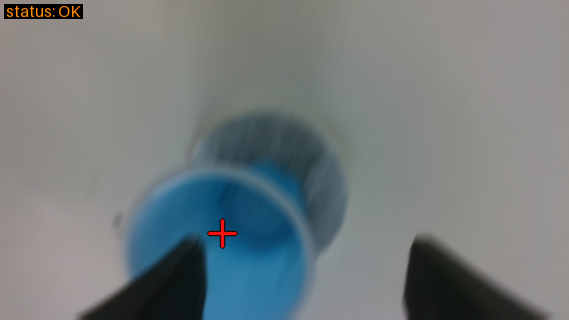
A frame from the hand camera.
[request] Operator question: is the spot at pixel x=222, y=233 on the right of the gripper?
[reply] no
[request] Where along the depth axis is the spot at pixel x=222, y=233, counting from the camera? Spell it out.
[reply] twenty-two centimetres
